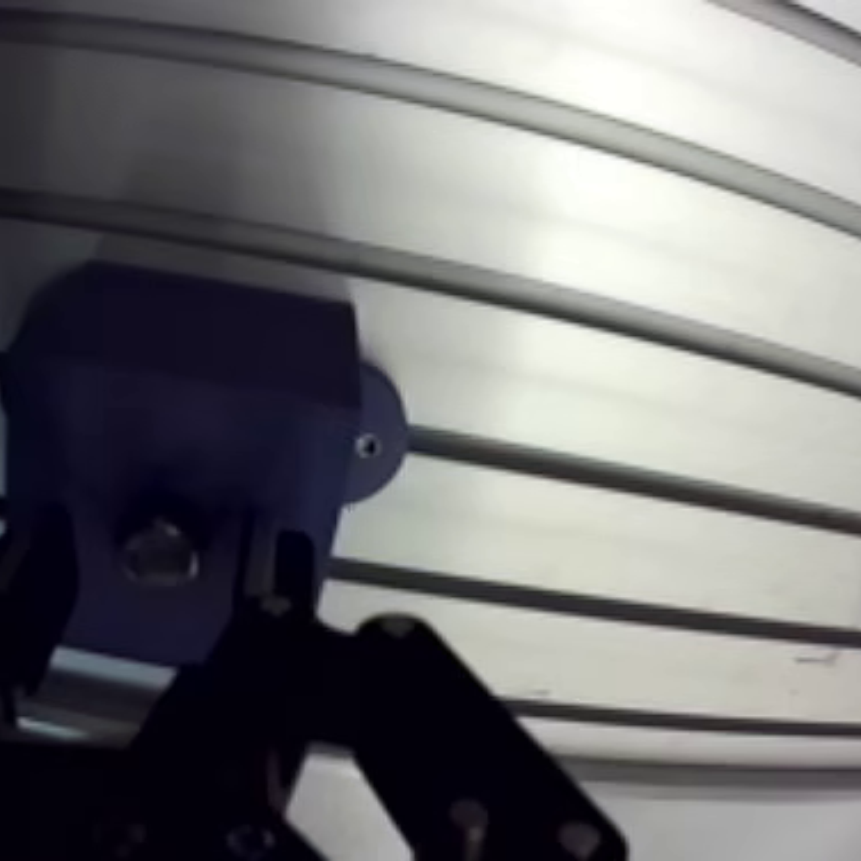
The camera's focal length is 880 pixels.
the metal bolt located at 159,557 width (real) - 16 millimetres
